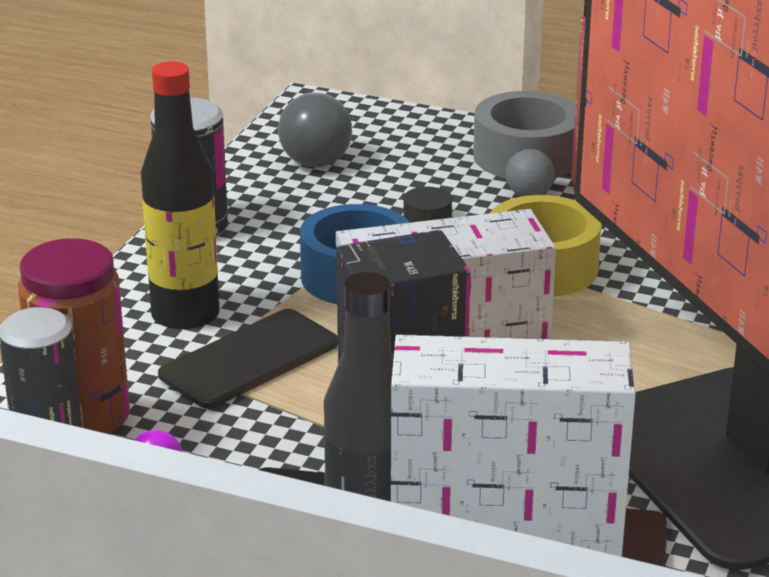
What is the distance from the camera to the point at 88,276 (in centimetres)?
140.3

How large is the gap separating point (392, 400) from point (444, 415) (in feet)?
0.110

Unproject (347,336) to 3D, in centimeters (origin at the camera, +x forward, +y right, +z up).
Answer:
(124.2, -2.5, -3.2)

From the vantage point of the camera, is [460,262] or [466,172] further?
[466,172]

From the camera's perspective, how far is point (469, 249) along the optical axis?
154.8cm

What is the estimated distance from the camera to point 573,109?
1883mm

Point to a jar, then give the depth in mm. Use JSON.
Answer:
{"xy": [93, 317], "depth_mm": 1414}

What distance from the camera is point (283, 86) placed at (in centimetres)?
301.1

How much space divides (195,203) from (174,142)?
56 millimetres

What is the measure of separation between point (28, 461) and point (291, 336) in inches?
29.40

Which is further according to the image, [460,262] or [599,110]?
[599,110]

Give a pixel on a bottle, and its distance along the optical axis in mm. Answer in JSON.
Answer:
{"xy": [179, 209], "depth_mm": 1555}

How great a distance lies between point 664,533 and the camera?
4.467 ft

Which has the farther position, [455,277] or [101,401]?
[101,401]

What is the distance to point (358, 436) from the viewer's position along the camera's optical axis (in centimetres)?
125.7

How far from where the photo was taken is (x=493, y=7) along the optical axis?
2806 mm

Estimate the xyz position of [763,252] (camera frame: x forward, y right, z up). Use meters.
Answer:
(1.337, 0.271, 0.026)

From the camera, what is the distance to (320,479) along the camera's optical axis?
1.417 m

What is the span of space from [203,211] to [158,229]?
41 millimetres
